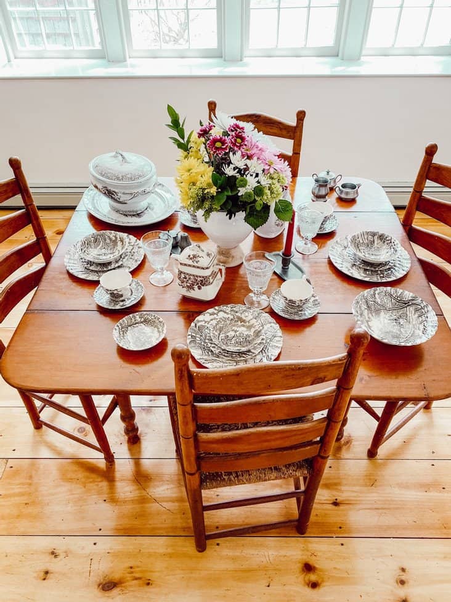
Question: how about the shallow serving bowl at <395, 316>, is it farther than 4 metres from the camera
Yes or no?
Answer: No

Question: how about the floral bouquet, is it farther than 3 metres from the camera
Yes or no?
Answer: No

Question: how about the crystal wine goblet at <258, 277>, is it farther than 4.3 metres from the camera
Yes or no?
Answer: No

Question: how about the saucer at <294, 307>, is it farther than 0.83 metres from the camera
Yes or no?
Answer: Yes

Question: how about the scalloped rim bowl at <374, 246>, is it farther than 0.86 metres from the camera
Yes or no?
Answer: Yes

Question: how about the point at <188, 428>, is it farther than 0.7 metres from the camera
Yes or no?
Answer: Yes

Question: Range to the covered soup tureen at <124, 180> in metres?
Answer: 2.00 metres

